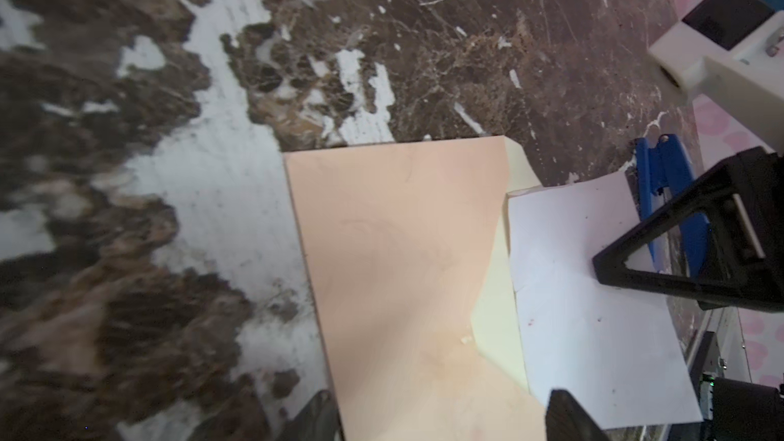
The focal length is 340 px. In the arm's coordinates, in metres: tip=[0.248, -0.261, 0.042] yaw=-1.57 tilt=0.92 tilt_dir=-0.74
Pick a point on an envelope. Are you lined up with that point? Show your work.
Envelope: pixel (397, 236)
Going straight down, the gripper lands at: (367, 380)
Error right in the picture ≈ 0.011 m
Error up in the picture ≈ 0.048 m
Picture right, in the arm's axes = (cos(yaw), sin(yaw)) = (cos(-1.57), sin(-1.57)) = (0.001, -1.000)
Picture up, in the arm's axes = (-sin(yaw), cos(yaw)) = (1.000, 0.001)
Move = error right × picture right + error up × picture up = 0.011 × (0.001, -1.000) + 0.048 × (1.000, 0.001) = (0.048, -0.011) m
New position = tip + move = (0.248, -0.261) + (0.048, -0.011) = (0.296, -0.272) m
Distance to move = √(0.048² + (-0.011)²) = 0.049 m
Lined up (within 0.02 m)? 0.049 ≥ 0.02, so no
